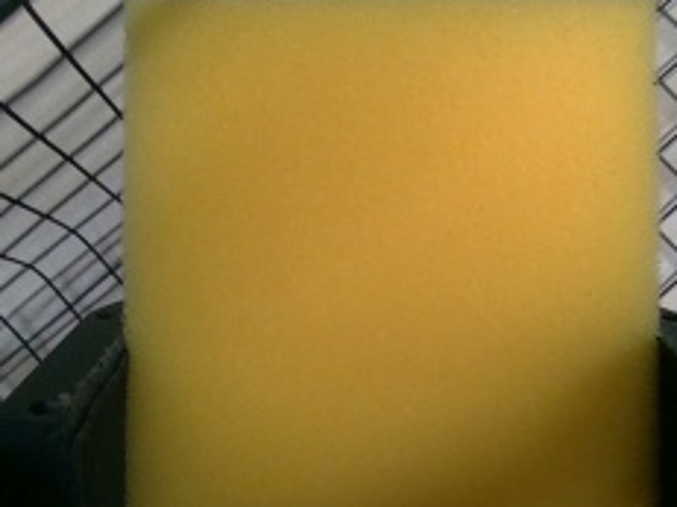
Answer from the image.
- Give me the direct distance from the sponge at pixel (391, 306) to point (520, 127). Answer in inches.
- Around 1.0 inches, point to point.
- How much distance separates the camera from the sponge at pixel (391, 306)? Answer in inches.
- About 3.0 inches from the camera.
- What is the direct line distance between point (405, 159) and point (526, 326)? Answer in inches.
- Around 1.0 inches, point to point.
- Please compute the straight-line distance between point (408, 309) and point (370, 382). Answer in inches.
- Straight line: 0.4 inches.
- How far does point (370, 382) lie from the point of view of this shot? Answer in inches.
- Close to 3.0 inches.
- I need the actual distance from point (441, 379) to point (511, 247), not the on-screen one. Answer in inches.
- They're about 0.7 inches apart.
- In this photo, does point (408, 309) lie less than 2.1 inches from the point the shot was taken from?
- no
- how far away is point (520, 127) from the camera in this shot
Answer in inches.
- 3.0 inches, roughly.
